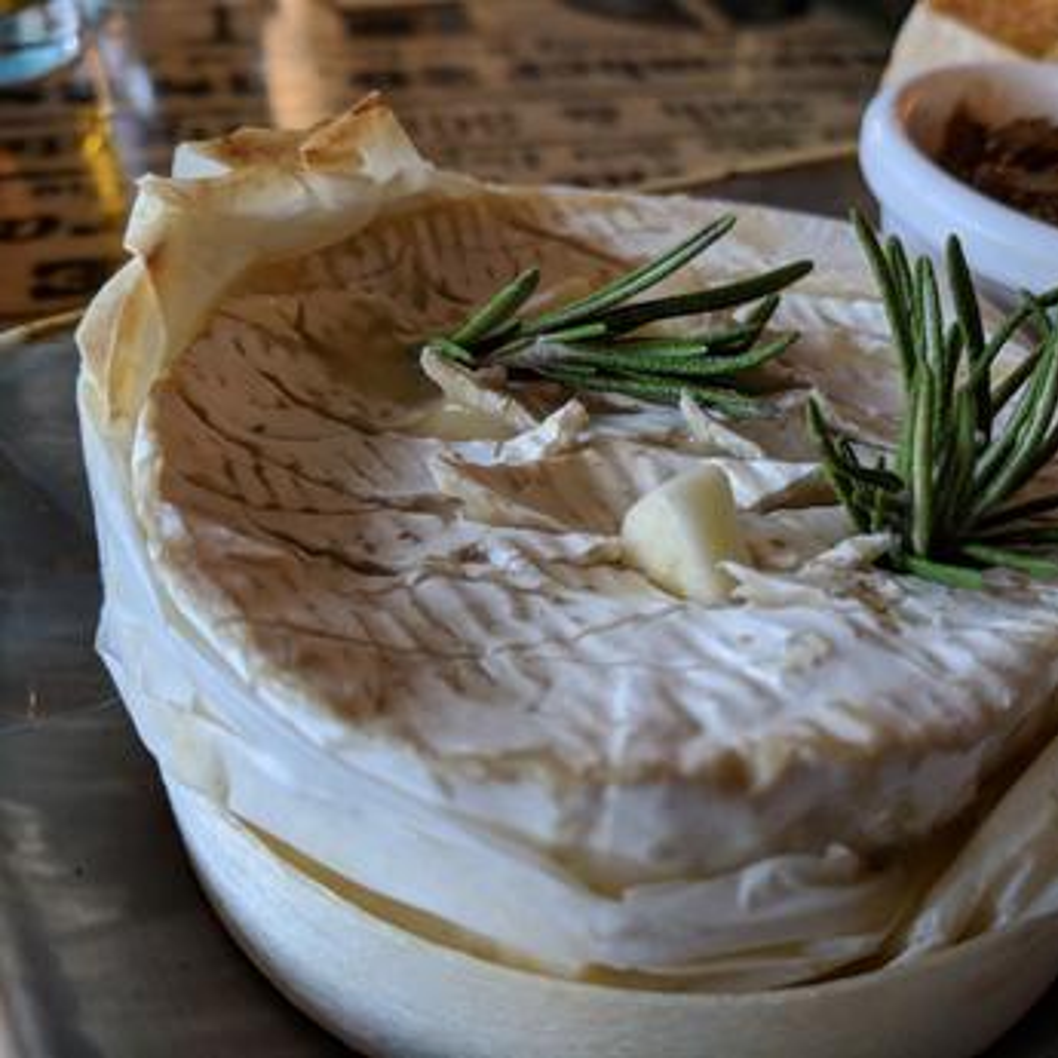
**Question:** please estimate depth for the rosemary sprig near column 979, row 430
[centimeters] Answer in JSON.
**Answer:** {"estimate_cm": 27.9}

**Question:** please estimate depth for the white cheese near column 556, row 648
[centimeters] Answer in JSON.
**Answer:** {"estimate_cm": 25.5}

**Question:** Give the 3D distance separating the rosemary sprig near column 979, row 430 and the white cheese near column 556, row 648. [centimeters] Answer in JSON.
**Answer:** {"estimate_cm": 5.8}

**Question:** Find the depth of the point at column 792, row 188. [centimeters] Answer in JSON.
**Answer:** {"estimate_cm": 42.8}

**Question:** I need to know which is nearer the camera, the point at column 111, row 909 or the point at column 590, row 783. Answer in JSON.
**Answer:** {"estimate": "point at column 590, row 783"}

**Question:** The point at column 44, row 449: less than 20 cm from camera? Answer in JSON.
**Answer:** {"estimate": false}

